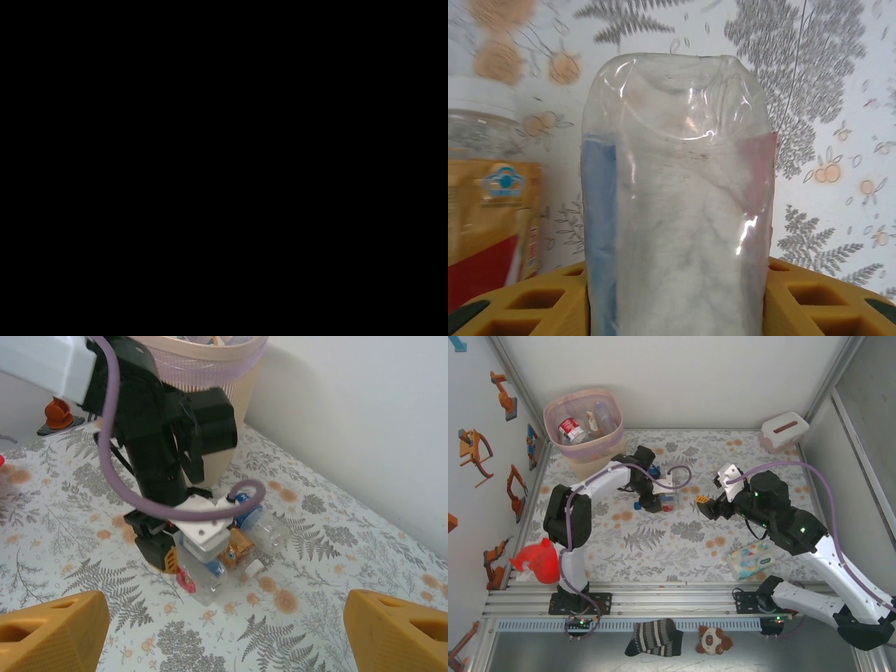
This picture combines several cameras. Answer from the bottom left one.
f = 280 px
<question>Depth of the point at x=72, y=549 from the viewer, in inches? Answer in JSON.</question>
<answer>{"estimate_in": 18.6}</answer>
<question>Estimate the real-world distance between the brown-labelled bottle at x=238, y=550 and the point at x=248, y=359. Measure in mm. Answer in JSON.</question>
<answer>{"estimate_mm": 298}</answer>
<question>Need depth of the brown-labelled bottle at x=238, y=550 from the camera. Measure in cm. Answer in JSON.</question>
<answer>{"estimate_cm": 45.3}</answer>
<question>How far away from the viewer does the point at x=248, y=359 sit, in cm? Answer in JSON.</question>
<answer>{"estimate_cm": 41.9}</answer>
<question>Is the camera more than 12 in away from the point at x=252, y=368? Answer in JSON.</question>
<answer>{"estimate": true}</answer>
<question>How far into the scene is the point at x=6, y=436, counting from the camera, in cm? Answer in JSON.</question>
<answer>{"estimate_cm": 66.5}</answer>
